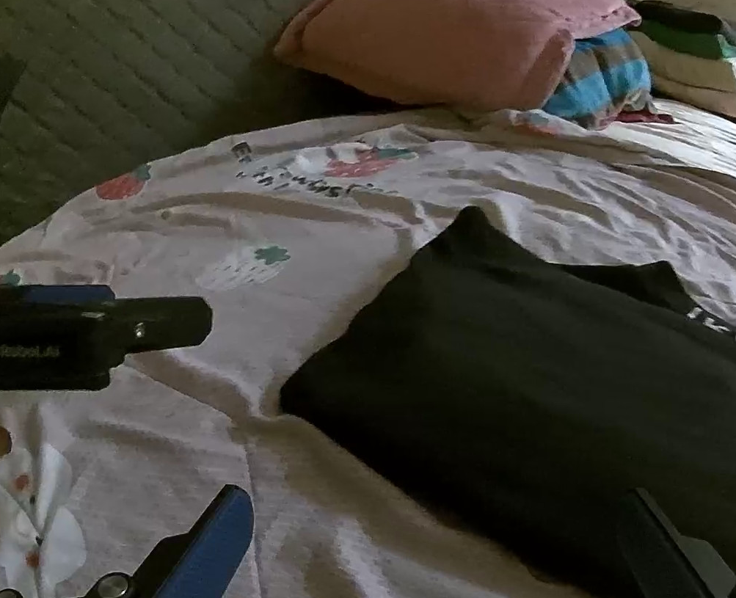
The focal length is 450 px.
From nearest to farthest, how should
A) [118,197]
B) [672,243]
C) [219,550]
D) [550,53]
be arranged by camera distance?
[219,550]
[672,243]
[118,197]
[550,53]

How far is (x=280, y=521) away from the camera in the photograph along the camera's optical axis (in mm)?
174

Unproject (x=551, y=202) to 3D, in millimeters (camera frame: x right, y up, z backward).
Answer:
(182, 104, -425)

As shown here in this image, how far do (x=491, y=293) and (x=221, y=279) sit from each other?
202mm

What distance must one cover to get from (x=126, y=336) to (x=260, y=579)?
107mm

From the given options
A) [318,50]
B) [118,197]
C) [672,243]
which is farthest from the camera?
[318,50]

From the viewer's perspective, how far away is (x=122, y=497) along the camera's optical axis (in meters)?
0.18

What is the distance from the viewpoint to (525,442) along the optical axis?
0.17 meters

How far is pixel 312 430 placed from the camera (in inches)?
8.31

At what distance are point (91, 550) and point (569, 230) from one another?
426mm

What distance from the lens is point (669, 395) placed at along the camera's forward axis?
189 millimetres

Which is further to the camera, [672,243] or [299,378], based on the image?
[672,243]

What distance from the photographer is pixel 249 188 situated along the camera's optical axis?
1.595 ft

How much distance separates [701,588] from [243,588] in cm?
16.1

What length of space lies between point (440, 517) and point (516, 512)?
3.3 centimetres

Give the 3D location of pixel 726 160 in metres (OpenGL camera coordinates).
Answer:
(0.727, 0.332, -0.694)

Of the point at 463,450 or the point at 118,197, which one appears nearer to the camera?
the point at 463,450

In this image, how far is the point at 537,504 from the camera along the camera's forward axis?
0.507 ft

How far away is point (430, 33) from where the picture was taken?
595mm

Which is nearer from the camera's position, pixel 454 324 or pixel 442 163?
pixel 454 324

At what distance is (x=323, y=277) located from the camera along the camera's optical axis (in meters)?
0.33

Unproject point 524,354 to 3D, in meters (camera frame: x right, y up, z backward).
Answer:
(0.079, -0.027, -0.218)

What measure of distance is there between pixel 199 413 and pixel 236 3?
684 mm
